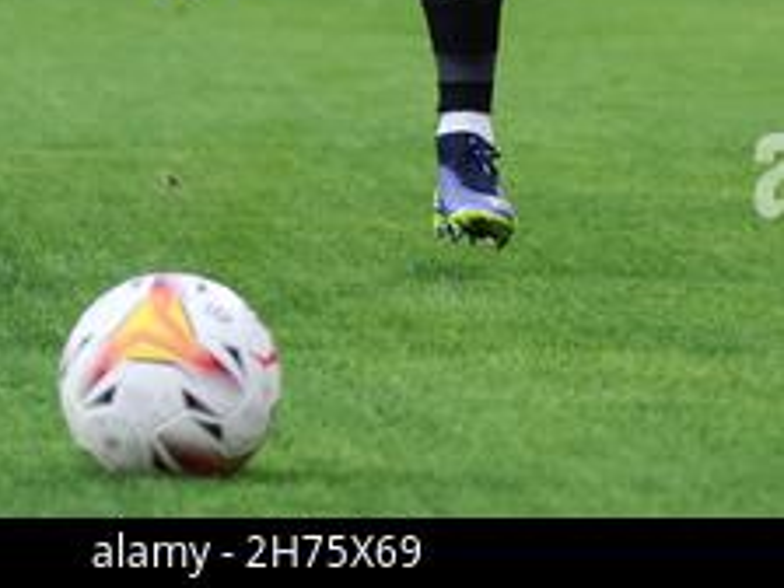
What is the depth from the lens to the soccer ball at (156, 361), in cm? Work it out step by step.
Opposite edges: (57, 374), (281, 374)
True size across the view: about 32.3 cm
Size in pixels = 281 - 57 = 224 px
Focal length: about 7760 px
Depth = focal length * true size / size in pixels = 7760 * 32.3 / 224 = 1119.0 cm
